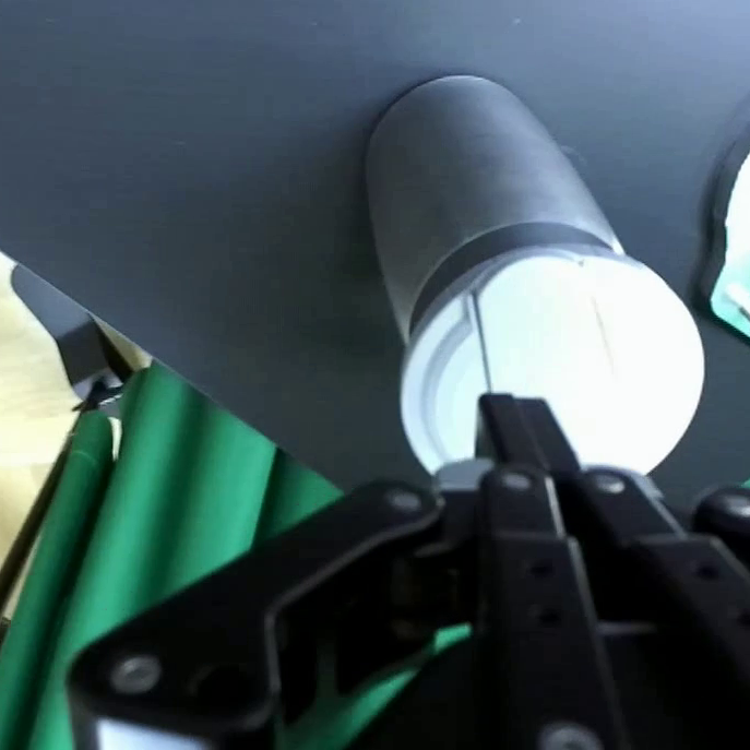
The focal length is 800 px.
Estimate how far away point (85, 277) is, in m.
0.465
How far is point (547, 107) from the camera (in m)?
0.423
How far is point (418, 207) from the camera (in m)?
0.292
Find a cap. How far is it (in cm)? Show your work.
Pixel: (586, 340)
Edges: (406, 358), (702, 359)
Size in pixels = √((702 − 406)² + (359 − 358)²) = 296 px
True size ≈ 8.2 cm
Distance from the camera = focal length × true size ÷ size in pixels = 800 × 8.2 ÷ 296 = 22.2 cm
